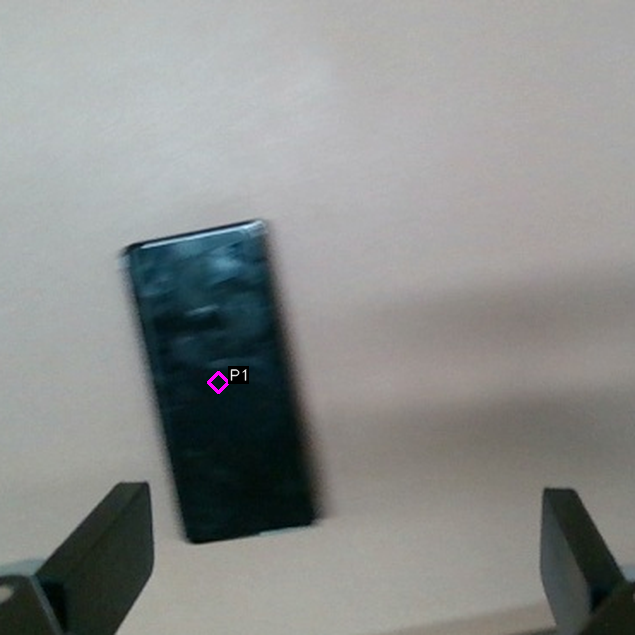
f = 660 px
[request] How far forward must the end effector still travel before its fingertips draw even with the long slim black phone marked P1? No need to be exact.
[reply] 17 cm
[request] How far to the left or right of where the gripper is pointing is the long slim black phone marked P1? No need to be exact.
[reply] Left by 8 cm
